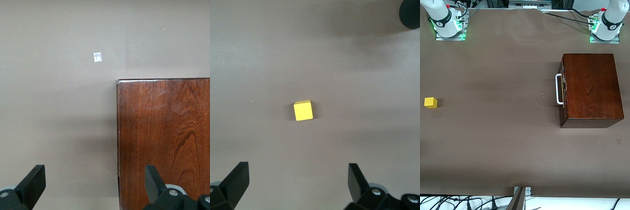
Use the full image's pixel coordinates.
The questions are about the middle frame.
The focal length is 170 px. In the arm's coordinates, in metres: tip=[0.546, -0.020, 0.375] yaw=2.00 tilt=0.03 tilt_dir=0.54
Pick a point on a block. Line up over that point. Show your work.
Block: at (303, 110)
Where the gripper would land: (306, 109)
Offset right in the picture ≈ -0.007 m
Offset up in the picture ≈ -0.002 m
Picture right, in the arm's axes = (cos(yaw), sin(yaw)) = (cos(2.00), sin(2.00)) = (-0.416, 0.909)
Picture up, in the arm's axes = (-sin(yaw), cos(yaw)) = (-0.909, -0.416)
Move = offset right * picture right + offset up * picture up = -0.007 * (-0.416, 0.909) + (-0.002) * (-0.909, -0.416) = (0.005, -0.006) m
Target = tip + move = (0.546, -0.020) + (0.005, -0.006) = (0.551, -0.026) m
Length of the move = sqrt(0.005^2 + (-0.006)^2) = 0.008 m
Already lined up (within 0.02 m)? 0.008 < 0.02, so yes
